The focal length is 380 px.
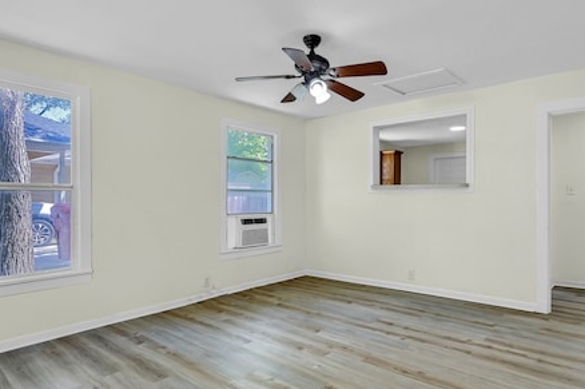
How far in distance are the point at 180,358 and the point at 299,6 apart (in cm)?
274

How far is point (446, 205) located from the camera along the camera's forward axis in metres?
4.70

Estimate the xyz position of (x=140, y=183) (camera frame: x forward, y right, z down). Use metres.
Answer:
(4.12, -1.61, -0.11)

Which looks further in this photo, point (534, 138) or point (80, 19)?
point (534, 138)

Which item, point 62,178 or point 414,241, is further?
point 414,241

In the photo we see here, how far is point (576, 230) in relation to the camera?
515cm

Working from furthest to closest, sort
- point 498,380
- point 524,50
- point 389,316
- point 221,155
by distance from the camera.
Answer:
point 221,155 > point 389,316 > point 524,50 > point 498,380

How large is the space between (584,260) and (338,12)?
16.0ft

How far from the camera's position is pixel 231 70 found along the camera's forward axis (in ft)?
12.7

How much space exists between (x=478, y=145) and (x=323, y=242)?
266 cm

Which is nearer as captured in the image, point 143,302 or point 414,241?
point 143,302

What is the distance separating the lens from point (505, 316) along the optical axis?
12.7 feet

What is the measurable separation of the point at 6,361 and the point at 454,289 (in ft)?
14.7

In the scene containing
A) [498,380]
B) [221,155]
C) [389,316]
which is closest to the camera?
[498,380]

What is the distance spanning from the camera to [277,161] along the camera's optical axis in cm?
573

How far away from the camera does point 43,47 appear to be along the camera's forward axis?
3.37 metres

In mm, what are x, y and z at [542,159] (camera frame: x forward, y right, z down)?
(3974, 2664, -366)

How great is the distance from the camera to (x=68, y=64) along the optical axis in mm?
3618

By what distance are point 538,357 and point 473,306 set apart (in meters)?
1.36

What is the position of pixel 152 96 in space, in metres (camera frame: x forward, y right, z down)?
(4.25, -1.52, -1.07)

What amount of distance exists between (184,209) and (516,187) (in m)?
3.78

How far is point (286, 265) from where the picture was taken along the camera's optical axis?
19.2ft

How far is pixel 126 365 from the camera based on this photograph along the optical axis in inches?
113
